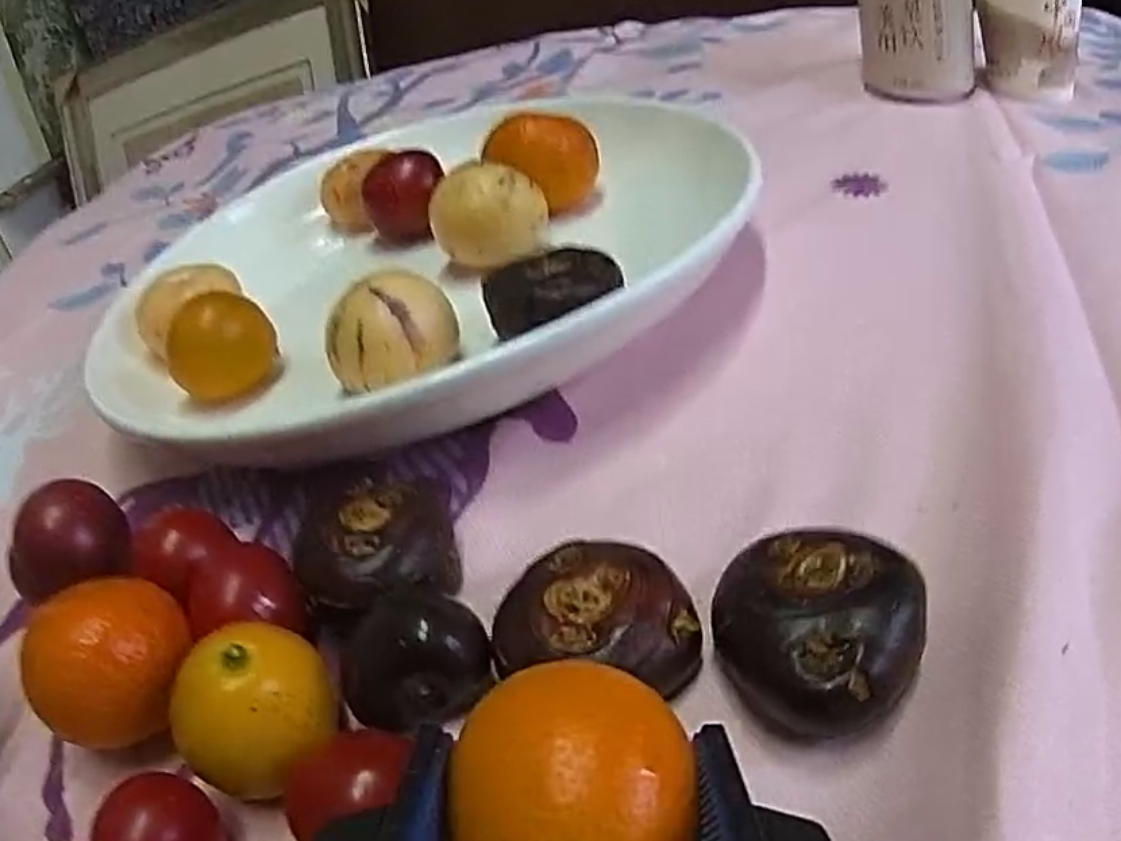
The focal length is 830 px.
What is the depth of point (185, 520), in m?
0.20
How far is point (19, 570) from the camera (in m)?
0.20
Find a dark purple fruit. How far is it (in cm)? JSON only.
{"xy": [820, 620], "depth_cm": 14.5}
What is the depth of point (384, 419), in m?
0.20
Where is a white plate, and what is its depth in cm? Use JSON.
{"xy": [677, 176], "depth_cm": 30.0}
